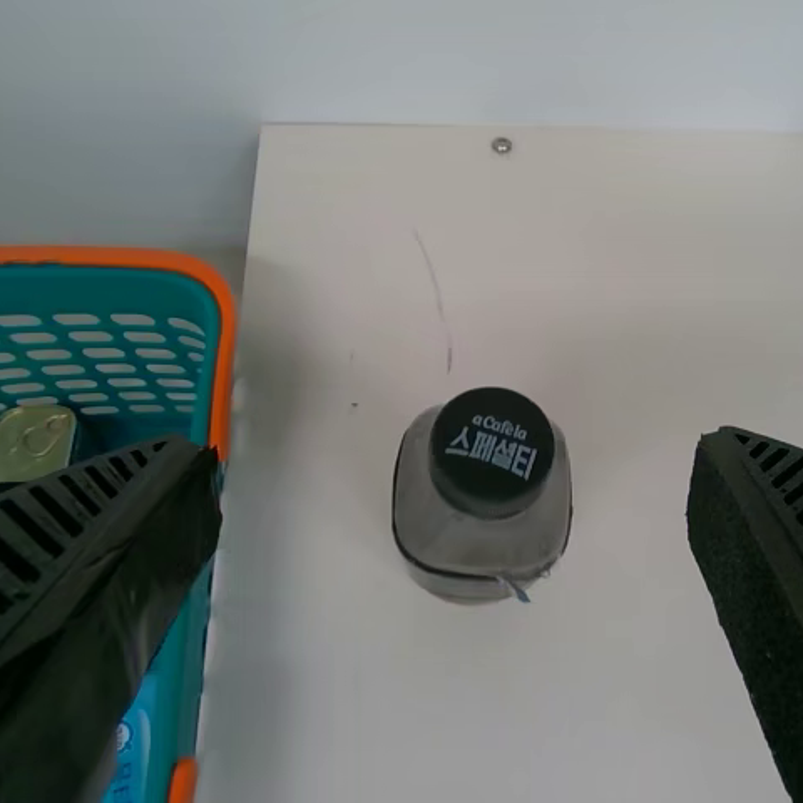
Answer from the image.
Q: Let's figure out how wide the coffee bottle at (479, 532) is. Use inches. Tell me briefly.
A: The coffee bottle at (479, 532) is roughly 2.5in across.
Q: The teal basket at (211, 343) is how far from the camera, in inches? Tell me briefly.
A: The estimated depth of the teal basket at (211, 343) from the camera is 12.6in.
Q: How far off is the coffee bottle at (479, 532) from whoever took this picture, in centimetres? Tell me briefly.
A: The coffee bottle at (479, 532) is at a depth of 21.1cm.
